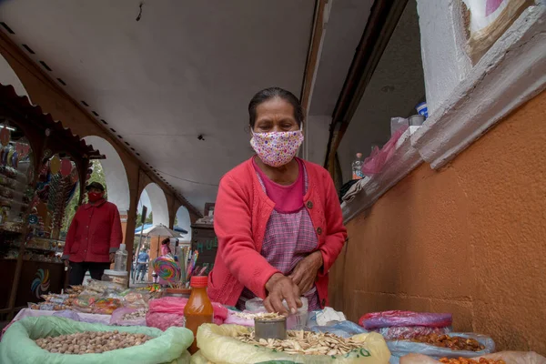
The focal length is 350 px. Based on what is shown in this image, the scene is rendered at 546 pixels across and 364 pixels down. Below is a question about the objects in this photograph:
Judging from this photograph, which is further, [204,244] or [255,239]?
[204,244]

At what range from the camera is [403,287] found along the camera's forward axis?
173cm

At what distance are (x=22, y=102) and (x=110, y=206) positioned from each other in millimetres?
1761

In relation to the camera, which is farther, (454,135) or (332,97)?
(332,97)

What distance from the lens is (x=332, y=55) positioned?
3.65 m

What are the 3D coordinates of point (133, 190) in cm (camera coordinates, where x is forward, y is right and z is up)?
(1004, -395, -24)

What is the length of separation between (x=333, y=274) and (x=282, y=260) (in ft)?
9.16

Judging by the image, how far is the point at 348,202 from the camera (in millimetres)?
2936

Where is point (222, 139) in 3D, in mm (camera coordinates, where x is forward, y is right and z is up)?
(8539, -1215, 1018)

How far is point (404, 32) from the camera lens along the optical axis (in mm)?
2844

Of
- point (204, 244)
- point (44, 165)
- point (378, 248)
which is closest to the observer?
point (378, 248)

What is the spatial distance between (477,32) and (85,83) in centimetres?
675

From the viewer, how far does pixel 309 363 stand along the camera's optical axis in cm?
65

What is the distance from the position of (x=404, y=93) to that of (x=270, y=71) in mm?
2866

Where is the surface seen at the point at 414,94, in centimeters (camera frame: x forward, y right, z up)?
(339, 135, 84)

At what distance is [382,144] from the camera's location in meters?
3.80

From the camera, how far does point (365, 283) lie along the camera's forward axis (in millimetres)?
2547

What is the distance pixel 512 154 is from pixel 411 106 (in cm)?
273

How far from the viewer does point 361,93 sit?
3.72 metres

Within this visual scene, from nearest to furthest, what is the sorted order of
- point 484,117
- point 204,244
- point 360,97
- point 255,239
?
point 484,117
point 255,239
point 360,97
point 204,244

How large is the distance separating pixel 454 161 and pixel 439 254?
1.17ft

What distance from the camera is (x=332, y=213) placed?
1.70 metres

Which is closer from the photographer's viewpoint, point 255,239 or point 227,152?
point 255,239
